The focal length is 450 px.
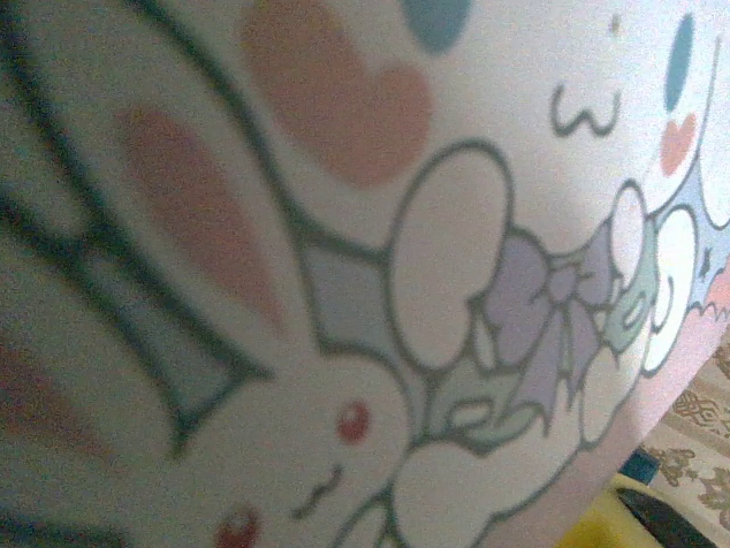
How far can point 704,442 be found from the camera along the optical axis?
1.658 feet

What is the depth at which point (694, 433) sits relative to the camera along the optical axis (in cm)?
51.2

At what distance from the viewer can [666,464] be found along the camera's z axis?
20.57 inches

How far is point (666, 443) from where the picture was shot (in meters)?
0.527
